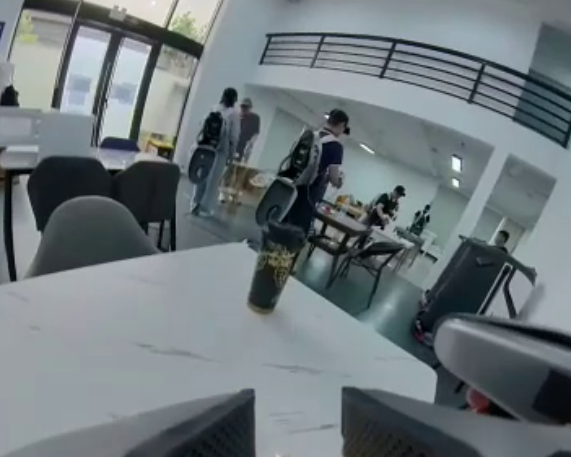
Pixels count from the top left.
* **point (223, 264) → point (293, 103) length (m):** 6.17
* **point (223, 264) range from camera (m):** 0.64
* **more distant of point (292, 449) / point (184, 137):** point (184, 137)
